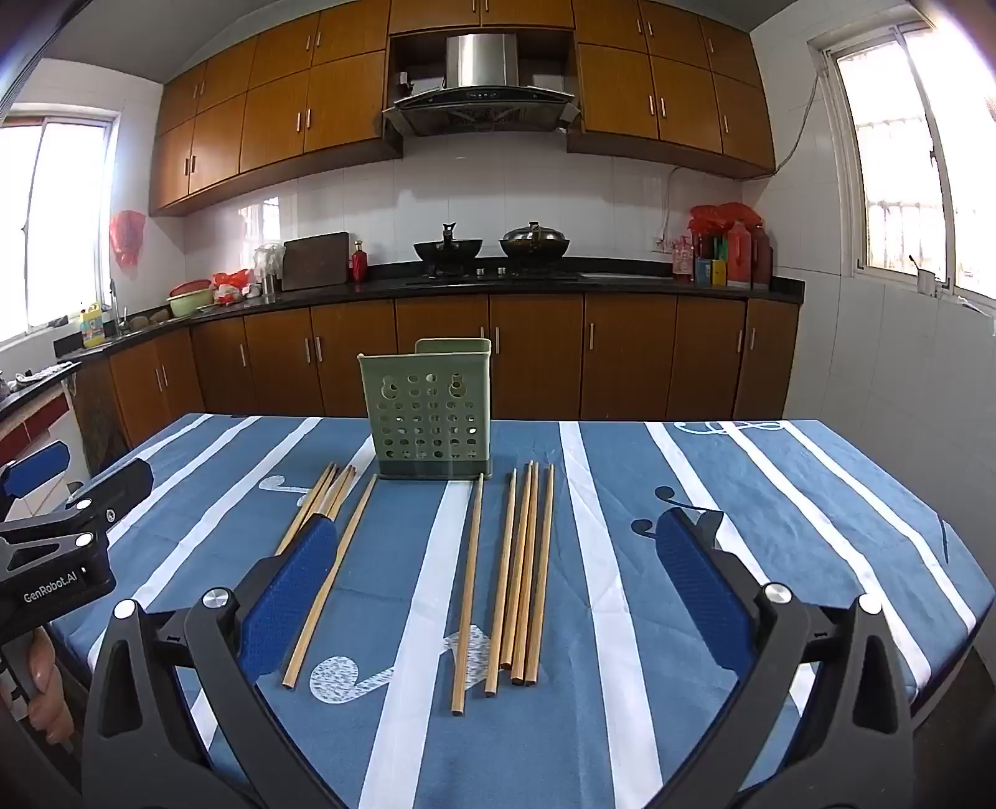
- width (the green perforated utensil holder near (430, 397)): 12.7 centimeters.
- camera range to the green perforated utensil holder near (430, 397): 38.2 centimeters.
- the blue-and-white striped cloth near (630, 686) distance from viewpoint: 18.0 centimeters.
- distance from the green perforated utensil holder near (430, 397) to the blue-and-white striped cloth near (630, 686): 31.0 centimeters.
